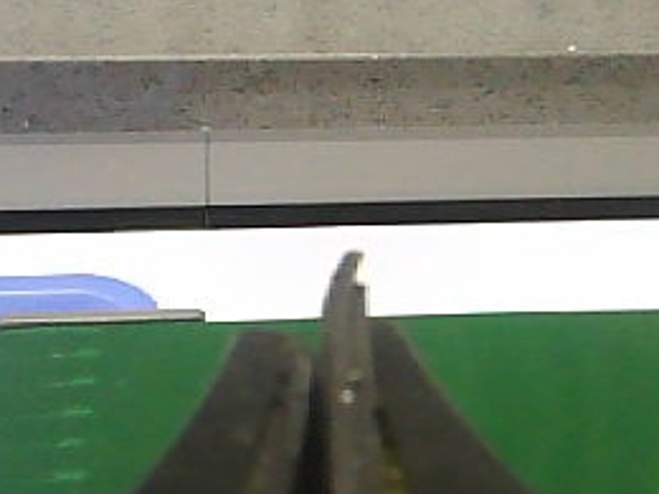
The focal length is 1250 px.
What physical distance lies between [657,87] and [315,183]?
0.168m

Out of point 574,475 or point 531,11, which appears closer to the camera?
point 574,475

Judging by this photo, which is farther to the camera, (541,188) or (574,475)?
(541,188)

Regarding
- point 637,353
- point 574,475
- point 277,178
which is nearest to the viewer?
point 574,475

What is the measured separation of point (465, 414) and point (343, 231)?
8.88 inches

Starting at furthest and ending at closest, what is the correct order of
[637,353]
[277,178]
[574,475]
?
1. [277,178]
2. [637,353]
3. [574,475]

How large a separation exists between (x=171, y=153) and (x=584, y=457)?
10.86 inches

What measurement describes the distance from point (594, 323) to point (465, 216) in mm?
191

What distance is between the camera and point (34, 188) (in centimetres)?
59.1

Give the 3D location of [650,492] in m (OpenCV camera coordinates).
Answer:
(0.092, 0.070, 0.371)

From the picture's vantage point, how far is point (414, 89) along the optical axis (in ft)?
1.901

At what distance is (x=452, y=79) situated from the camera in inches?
22.77

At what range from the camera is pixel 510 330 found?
435 mm

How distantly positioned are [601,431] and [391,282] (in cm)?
19.8

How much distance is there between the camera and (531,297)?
574 millimetres

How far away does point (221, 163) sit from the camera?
0.593 metres

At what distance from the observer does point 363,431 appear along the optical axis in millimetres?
92

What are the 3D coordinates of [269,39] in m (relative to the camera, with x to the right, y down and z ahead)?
(-0.028, -0.098, 0.584)

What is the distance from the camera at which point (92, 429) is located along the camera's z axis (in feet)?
1.265

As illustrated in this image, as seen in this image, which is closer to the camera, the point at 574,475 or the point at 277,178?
the point at 574,475

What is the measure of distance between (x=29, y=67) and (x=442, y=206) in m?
0.209

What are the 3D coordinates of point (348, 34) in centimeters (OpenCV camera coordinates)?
(0.9, -10.2, 59.3)

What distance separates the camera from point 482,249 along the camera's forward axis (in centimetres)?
60.7
